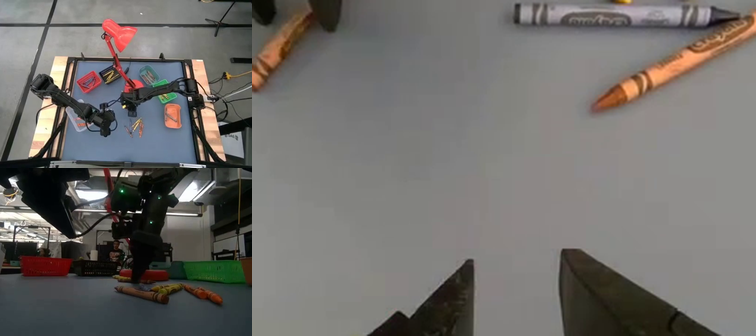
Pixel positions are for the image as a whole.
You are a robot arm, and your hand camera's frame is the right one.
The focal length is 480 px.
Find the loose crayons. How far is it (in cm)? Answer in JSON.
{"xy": [618, 15], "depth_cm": 19.5}
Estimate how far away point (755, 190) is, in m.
0.181
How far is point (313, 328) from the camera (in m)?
0.187
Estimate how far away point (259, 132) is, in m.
0.207
